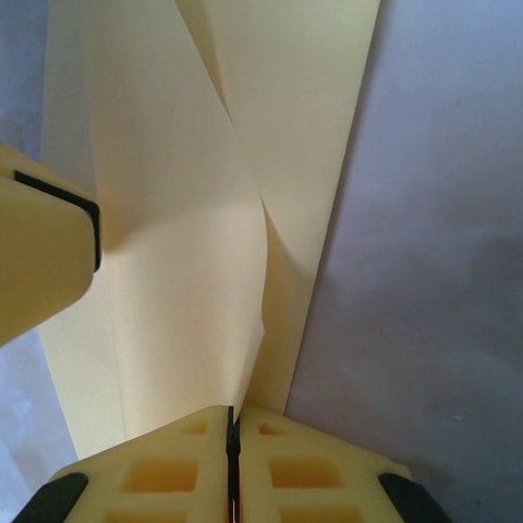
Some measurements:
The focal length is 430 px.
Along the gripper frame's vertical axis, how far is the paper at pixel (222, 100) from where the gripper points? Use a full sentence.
The up/down move of the end effector in its own frame that lines it up with the paper at pixel (222, 100) is 6.5 cm up.
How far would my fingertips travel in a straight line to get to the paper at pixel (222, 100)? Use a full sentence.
The paper at pixel (222, 100) sits 7.0 cm from the gripper's fingertips.
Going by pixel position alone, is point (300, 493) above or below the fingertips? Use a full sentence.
Point (300, 493) appears below the fingertips in the photo.
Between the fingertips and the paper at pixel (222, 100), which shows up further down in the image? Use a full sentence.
In the image, the fingertips appear further down.
